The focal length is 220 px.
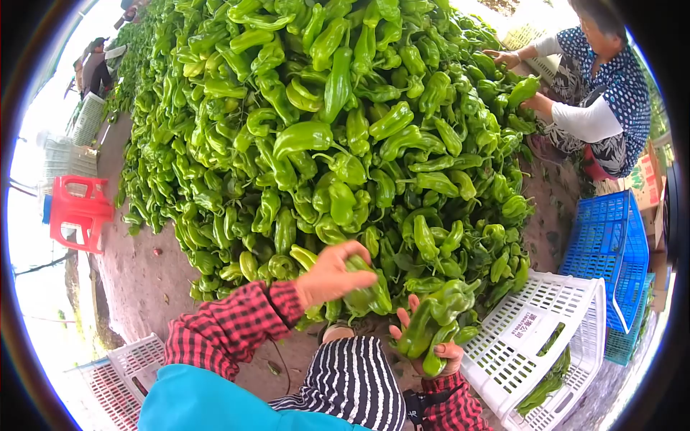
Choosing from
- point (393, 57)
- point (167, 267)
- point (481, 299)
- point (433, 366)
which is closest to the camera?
point (433, 366)

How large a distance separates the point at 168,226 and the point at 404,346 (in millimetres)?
879

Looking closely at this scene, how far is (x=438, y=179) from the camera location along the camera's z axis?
1.521 feet

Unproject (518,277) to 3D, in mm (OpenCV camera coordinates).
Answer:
(516, 179, 488)

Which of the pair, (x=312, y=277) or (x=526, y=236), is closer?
(x=312, y=277)

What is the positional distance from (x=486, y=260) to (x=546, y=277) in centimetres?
23.1

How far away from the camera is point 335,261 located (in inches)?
11.54

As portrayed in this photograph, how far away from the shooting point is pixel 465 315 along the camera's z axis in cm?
51.2

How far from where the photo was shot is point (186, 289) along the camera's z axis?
0.646 meters

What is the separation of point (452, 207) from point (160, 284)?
113.2 cm

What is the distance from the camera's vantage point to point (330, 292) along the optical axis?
272 mm

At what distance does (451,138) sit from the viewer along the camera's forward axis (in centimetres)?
44.3

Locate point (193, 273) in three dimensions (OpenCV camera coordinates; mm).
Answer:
(-573, 214, 677)

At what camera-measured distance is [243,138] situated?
1.302 ft

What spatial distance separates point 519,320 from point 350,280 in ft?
1.711

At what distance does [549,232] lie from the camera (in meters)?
0.542

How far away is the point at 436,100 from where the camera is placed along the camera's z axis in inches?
16.16

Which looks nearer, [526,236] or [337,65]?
[337,65]

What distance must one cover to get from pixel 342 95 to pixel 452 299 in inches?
14.10

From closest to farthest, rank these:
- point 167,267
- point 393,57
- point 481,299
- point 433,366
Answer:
point 433,366 → point 393,57 → point 481,299 → point 167,267

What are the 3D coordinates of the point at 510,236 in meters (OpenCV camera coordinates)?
(0.469, 0.054, 0.494)

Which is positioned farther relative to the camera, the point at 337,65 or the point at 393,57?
the point at 393,57

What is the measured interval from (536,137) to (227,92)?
964 millimetres
